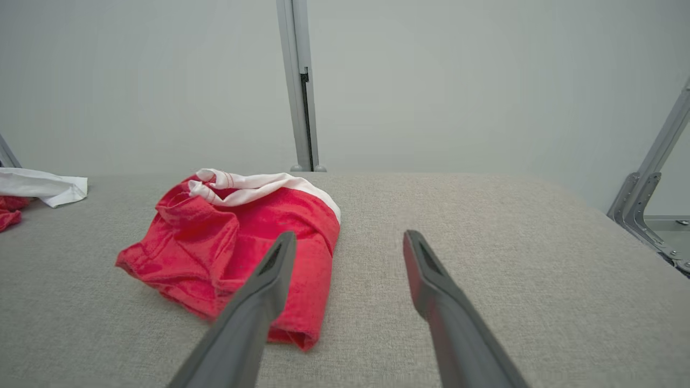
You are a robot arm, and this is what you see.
Operator: Could you work out the distance between the point at 437,109 and the point at 491,187? I need it in centimeters.
Robot: around 38.9 centimeters
Operator: Could you estimate how far the point at 437,109 is from the camera? I need it in centimeters.
Robot: around 71.8 centimeters
Operator: Estimate how far from the lens the point at 554,249 is. I need it in centimeters.
Robot: around 28.1 centimeters
